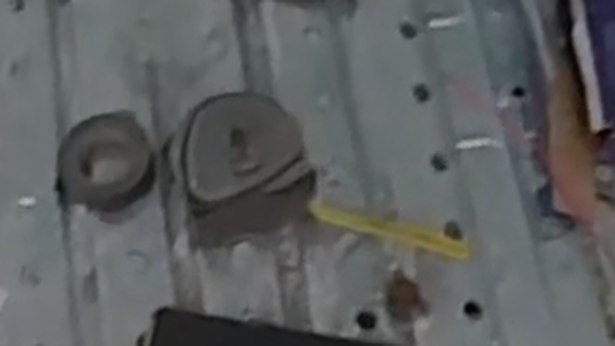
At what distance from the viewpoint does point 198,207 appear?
0.780 m

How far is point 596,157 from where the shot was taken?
1312mm

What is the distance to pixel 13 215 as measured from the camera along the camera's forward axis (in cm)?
81.3

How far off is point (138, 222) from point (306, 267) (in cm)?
11.1

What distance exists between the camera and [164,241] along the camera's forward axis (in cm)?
81.5

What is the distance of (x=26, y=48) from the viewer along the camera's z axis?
88.6 centimetres

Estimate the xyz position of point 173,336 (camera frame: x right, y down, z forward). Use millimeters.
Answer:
(-81, 99, 775)

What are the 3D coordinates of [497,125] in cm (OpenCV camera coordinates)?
(19.5, -4.9, 133.6)

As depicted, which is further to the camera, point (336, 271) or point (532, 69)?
point (532, 69)

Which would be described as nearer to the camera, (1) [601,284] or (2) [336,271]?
(2) [336,271]

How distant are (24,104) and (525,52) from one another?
2.156 feet

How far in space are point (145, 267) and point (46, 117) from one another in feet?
0.455

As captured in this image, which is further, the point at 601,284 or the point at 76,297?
the point at 601,284

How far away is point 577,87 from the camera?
1343mm

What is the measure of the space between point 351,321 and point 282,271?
0.053 meters

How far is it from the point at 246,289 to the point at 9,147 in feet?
0.630

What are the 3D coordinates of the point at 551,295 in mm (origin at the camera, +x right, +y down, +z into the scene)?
(233, 117, 1251)

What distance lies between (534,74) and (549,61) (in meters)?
0.025

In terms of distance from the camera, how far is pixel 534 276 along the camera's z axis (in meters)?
1.255

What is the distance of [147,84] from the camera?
861mm

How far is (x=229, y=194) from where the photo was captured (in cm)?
78.5
